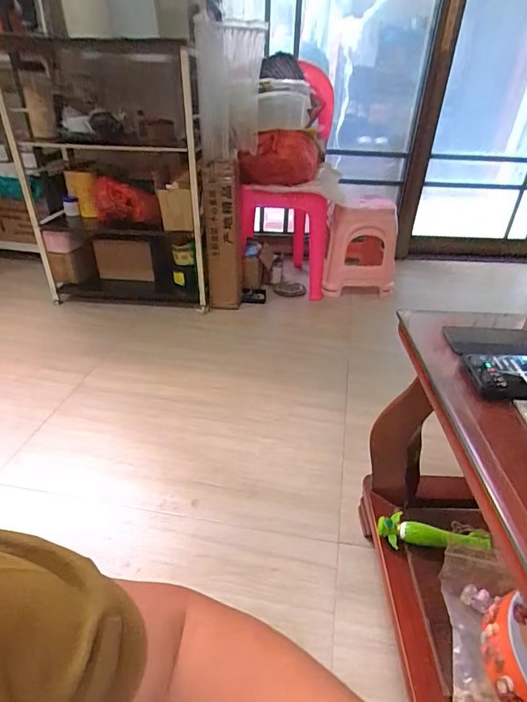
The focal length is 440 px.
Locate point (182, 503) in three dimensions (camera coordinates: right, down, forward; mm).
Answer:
(-183, 343, 954)

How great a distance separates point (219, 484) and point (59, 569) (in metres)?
0.82

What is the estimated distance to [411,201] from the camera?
2.65m

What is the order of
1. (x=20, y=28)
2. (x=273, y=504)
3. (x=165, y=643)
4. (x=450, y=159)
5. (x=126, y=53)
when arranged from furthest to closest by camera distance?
(x=450, y=159) > (x=20, y=28) > (x=126, y=53) > (x=273, y=504) > (x=165, y=643)

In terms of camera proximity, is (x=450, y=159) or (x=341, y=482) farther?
(x=450, y=159)

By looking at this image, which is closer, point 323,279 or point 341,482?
point 341,482

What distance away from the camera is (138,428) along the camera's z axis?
1.17 metres

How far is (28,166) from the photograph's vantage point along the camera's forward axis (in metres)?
1.86

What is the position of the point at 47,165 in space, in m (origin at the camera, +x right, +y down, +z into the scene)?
(-0.846, -0.715, 1.815)

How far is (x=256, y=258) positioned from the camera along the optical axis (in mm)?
1903

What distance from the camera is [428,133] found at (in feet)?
8.11

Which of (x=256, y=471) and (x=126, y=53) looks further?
(x=126, y=53)

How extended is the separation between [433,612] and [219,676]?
1.981 feet

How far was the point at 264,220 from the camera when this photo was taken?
8.516 feet

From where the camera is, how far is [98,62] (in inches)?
68.44

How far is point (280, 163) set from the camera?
1.78 m

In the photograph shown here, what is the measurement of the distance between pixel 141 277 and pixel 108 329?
33.6 cm

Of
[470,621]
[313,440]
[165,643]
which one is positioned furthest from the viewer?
[313,440]

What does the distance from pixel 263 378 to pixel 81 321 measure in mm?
772

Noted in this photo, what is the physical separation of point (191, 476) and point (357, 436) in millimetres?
456

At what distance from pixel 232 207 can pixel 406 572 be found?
1358 millimetres

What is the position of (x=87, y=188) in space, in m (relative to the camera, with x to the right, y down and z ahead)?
(-0.665, -0.603, 1.739)

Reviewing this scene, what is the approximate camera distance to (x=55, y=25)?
72.48 inches
